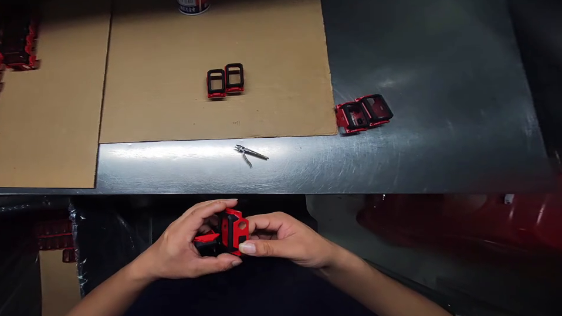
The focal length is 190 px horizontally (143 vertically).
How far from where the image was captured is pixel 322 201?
1.28m

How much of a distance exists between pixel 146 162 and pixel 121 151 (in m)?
0.06

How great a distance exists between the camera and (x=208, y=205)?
0.19 metres

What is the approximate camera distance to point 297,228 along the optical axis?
0.23m

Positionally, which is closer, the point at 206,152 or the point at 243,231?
the point at 243,231

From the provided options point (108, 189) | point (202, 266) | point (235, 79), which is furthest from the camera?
point (235, 79)

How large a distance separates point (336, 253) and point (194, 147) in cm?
26.5

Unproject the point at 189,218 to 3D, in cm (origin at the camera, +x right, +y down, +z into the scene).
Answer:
(-9.1, 8.8, 17.9)

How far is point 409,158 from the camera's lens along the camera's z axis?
408 mm

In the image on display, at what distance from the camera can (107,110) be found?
26.3 centimetres

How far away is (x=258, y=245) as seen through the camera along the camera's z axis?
19.7 centimetres

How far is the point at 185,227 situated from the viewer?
0.17 m

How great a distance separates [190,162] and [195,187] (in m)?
0.06

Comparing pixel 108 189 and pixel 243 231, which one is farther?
pixel 108 189

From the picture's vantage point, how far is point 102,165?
0.24 metres

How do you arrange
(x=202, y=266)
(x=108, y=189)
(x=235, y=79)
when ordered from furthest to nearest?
(x=235, y=79) → (x=108, y=189) → (x=202, y=266)

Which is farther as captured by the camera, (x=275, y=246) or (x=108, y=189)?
(x=108, y=189)

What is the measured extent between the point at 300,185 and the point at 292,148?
8.1cm

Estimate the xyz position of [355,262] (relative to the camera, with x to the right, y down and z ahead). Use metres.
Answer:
(0.081, 0.160, 0.256)

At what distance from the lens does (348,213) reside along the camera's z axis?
4.261ft

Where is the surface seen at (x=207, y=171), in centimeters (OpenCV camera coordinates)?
(-11.4, 2.7, 29.7)

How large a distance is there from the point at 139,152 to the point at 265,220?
0.25 metres

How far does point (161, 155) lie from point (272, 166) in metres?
0.19
